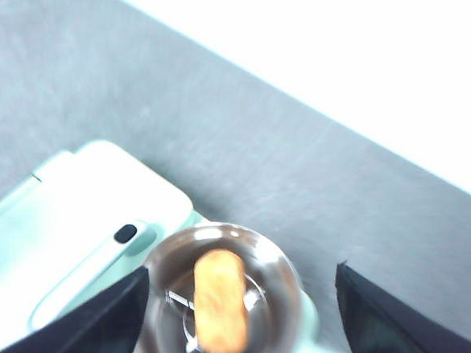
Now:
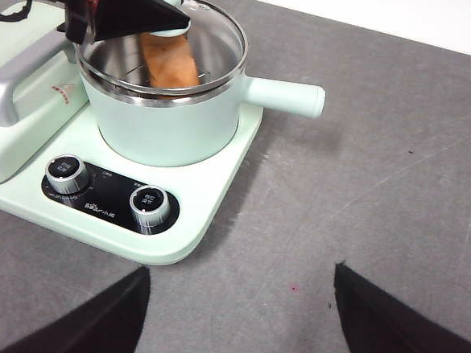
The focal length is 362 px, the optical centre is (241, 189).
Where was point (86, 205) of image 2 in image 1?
out of view
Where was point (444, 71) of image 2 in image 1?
out of view
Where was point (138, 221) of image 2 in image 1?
out of view
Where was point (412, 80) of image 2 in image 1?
out of view
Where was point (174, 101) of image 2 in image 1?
out of view
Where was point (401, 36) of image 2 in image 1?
out of view
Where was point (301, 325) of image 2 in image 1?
out of view
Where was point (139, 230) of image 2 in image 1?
out of view
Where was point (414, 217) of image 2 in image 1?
out of view
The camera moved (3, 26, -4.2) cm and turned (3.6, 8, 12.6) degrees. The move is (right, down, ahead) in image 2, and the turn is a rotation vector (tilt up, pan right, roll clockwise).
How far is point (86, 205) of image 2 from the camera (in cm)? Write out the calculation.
Same point in image 1: out of view, so can't triangulate
Estimated depth ≈ 33.1 cm
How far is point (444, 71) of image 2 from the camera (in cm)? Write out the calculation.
Same point in image 1: out of view, so can't triangulate
Estimated depth ≈ 59.6 cm
